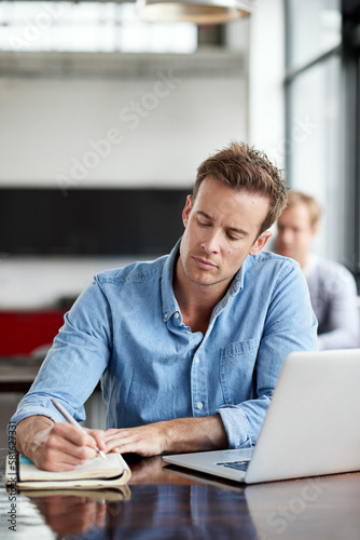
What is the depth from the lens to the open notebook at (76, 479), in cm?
225.8
